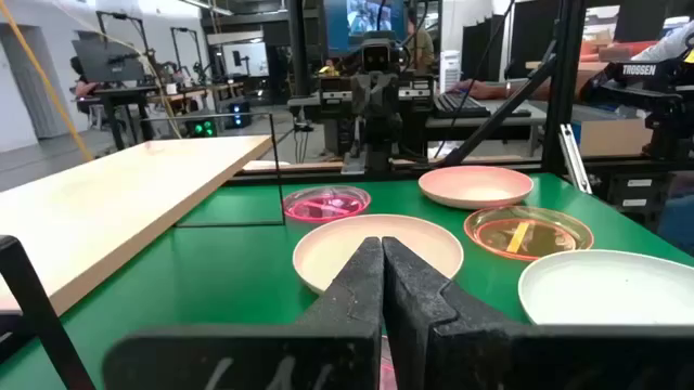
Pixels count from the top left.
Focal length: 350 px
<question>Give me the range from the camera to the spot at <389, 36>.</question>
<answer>0.62 m.</answer>
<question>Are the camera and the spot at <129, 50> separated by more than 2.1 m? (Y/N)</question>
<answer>Y.</answer>
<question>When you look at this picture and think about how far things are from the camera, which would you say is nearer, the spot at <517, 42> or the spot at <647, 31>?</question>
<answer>The spot at <647, 31>.</answer>
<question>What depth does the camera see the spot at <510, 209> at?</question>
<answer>0.56 m.</answer>
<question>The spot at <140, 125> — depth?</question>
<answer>3.59 m.</answer>
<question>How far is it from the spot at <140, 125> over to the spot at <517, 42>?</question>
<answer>3.68 m.</answer>
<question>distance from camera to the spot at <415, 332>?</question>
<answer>0.07 m.</answer>
